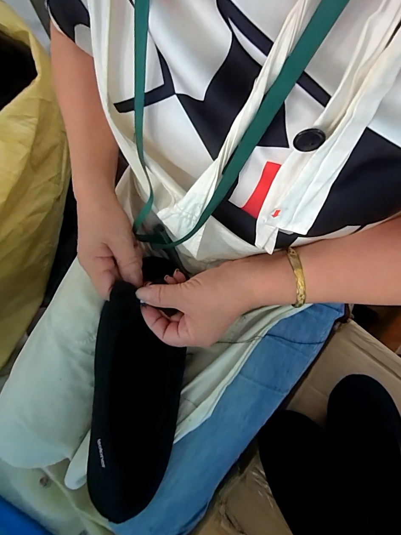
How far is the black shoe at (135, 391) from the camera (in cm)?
31.5
